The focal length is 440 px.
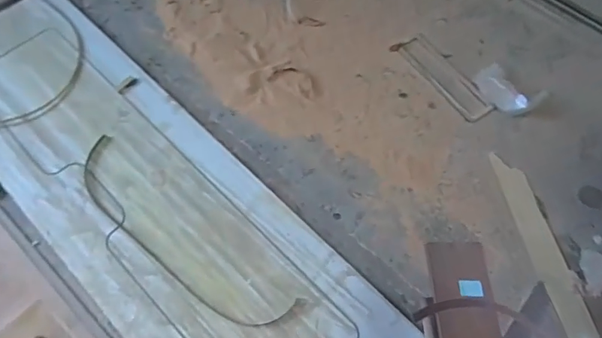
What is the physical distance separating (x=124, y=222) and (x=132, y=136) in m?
0.365

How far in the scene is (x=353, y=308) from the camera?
4.822 ft

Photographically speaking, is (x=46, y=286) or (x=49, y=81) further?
(x=49, y=81)

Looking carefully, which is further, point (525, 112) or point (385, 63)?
point (385, 63)

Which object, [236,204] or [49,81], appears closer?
[236,204]

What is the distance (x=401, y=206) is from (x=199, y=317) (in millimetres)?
812

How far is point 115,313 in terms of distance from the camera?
146.2cm

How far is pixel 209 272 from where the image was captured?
1520mm

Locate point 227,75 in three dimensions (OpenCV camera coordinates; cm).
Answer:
(-30.8, -39.5, 184.8)

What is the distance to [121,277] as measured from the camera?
1.505 meters

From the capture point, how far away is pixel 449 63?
6.625 feet

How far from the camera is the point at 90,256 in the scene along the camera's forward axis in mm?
1532

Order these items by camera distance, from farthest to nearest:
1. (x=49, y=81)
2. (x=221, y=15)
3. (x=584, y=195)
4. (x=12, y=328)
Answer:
(x=221, y=15) > (x=49, y=81) > (x=584, y=195) > (x=12, y=328)

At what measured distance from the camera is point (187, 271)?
4.988 ft

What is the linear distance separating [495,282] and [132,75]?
169.0 centimetres

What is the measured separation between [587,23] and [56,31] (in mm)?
2548

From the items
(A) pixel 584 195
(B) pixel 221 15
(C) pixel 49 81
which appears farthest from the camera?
(B) pixel 221 15

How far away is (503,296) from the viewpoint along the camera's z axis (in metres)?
1.536

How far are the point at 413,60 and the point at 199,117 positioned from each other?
1017 millimetres

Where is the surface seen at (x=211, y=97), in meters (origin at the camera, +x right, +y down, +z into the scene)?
(-0.375, -0.301, 1.834)

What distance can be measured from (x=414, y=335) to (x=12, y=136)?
169.1 cm

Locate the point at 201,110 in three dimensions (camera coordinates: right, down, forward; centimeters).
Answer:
(-41.2, -24.4, 182.0)

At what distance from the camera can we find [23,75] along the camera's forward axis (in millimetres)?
1895
